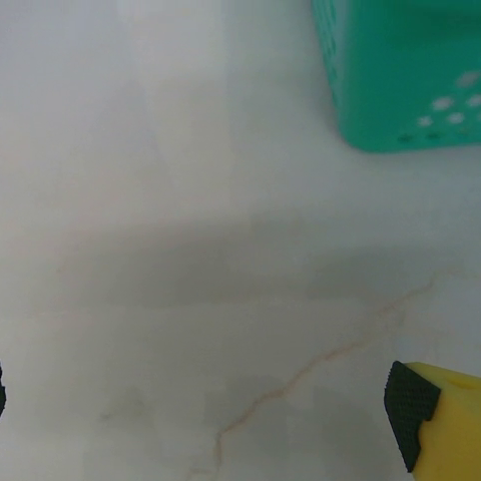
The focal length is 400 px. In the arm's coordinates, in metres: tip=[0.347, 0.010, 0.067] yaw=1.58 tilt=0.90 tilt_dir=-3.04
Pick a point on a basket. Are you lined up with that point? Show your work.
Basket: pixel (421, 70)
Going straight down, the gripper lands at: (209, 393)
Error right in the picture ≈ 0.072 m
Error up in the picture ≈ 0.092 m
Picture right, in the arm's axes = (cos(yaw), sin(yaw)) = (cos(1.58), sin(1.58)) = (-0.009, 1.000)
Picture up, in the arm's axes = (-sin(yaw), cos(yaw)) = (-1.000, -0.009)
Move = error right × picture right + error up × picture up = 0.072 × (-0.009, 1.000) + 0.092 × (-1.000, -0.009) = (-0.093, 0.071) m
Target = tip + move = (0.347, 0.010) + (-0.093, 0.071) = (0.254, 0.081) m
Distance to move = √((-0.093)² + 0.071²) = 0.117 m
Lined up (within 0.02 m)? 0.117 ≥ 0.02, so no
